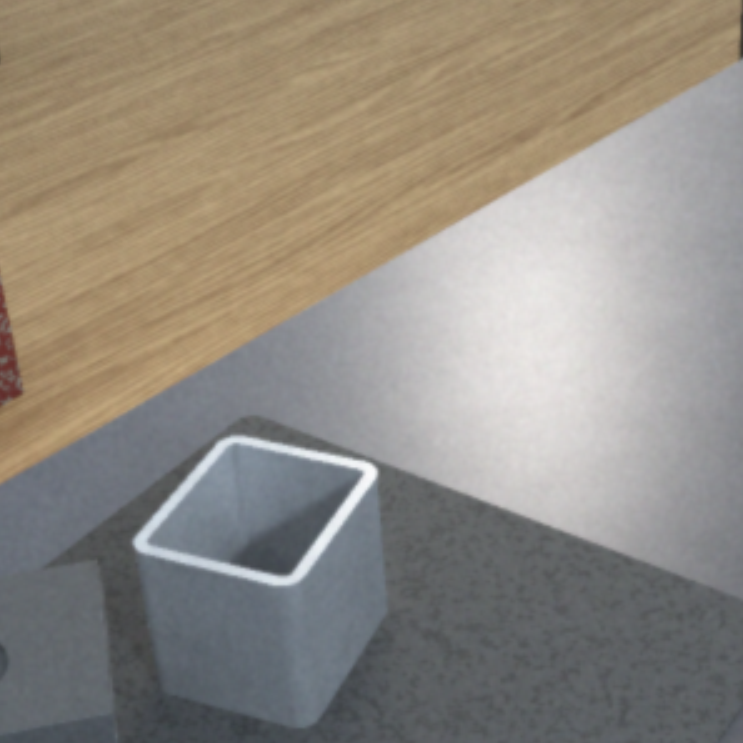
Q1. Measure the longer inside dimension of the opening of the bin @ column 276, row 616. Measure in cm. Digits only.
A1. 9.1

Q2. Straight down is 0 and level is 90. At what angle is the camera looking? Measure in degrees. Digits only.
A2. 57

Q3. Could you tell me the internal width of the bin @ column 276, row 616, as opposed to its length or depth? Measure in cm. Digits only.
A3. 8.0

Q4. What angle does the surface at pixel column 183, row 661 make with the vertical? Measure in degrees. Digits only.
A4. 0

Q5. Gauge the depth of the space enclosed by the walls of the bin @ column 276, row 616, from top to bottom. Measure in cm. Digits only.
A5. 8.6

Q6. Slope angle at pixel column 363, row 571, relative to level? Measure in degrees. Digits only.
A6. 90

